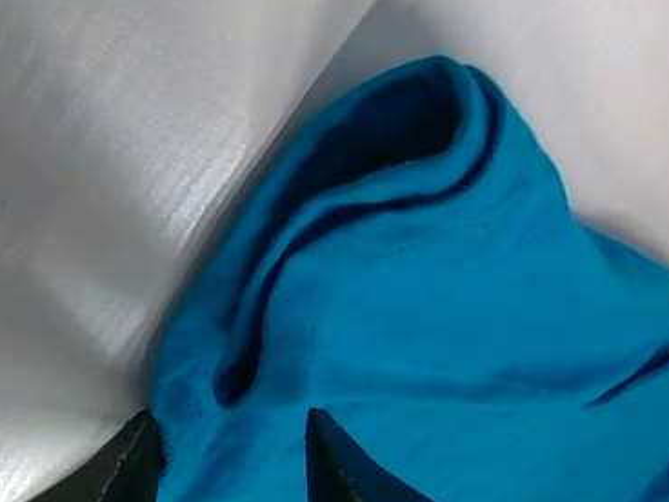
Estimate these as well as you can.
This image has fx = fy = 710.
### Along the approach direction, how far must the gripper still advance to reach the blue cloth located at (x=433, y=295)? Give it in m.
Along where the gripper points, the separation between its tips and the blue cloth located at (x=433, y=295) is 0.037 metres.

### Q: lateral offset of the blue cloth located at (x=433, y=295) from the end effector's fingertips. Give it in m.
Compared with the fingertips, the blue cloth located at (x=433, y=295) sits off to the side by 0.050 metres right.

